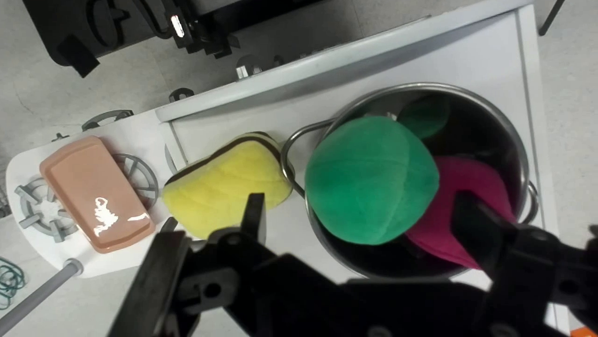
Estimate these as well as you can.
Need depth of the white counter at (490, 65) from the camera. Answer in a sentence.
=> Measured from the camera, the white counter at (490, 65) is 21.7 centimeters away.
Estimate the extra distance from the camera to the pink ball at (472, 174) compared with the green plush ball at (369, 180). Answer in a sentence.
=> The distance from the camera to the pink ball at (472, 174) exceeds that to the green plush ball at (369, 180) by 3.7 centimeters.
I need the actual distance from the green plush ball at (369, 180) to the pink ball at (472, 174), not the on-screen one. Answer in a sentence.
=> The Euclidean distance from the green plush ball at (369, 180) to the pink ball at (472, 174) measures 7.3 centimeters.
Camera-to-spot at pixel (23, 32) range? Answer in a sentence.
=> The distance between the lens and the spot at pixel (23, 32) is 105.5 centimeters.
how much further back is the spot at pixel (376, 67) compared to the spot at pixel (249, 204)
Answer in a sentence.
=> The spot at pixel (376, 67) is farther from the camera than the spot at pixel (249, 204) by 7.6 centimeters.
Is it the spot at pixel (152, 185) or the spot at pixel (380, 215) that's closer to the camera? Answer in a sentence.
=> Of the spot at pixel (152, 185) and the spot at pixel (380, 215), the one in front from the camera's view is the spot at pixel (380, 215).
